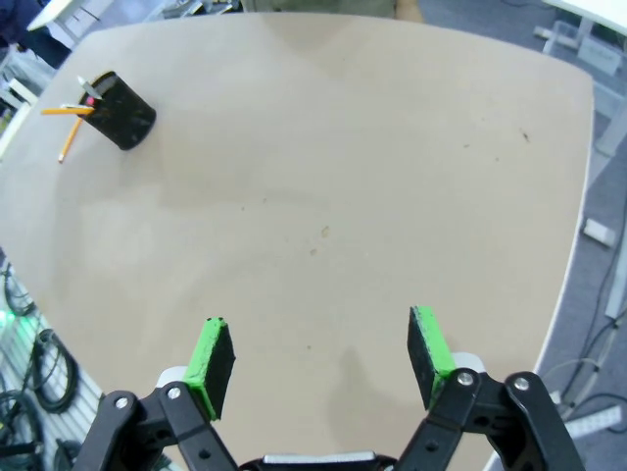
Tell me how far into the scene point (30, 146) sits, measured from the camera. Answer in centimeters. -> ~63.2 centimeters.
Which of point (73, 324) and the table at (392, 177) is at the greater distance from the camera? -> Point (73, 324).
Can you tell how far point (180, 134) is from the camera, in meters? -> ~0.446 meters.
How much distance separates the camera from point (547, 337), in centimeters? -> ~24.7 centimeters.
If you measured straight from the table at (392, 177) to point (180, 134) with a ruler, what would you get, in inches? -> ~11.5 inches.
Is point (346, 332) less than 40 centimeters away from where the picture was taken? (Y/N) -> Y.
